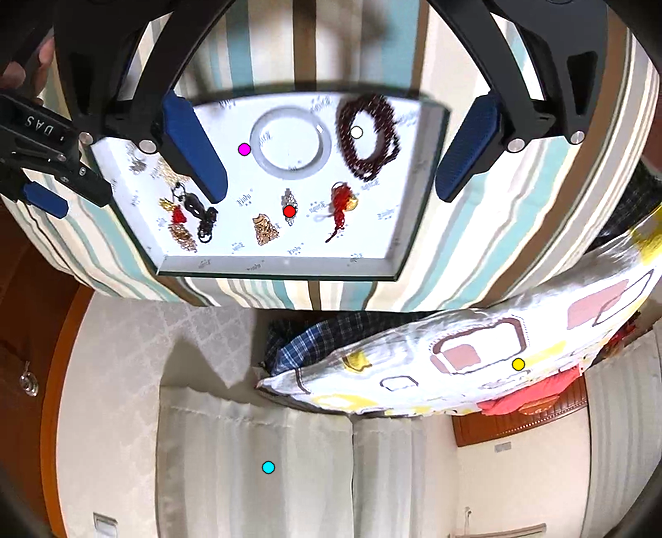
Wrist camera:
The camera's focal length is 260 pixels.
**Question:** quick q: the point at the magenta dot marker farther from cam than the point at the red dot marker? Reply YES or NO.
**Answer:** NO

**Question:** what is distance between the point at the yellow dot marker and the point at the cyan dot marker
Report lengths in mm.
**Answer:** 919 mm

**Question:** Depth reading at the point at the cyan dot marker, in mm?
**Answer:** 670 mm

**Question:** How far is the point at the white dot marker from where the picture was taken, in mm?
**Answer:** 192 mm

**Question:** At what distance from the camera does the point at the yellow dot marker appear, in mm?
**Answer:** 634 mm

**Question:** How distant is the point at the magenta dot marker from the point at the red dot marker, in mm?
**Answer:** 83 mm

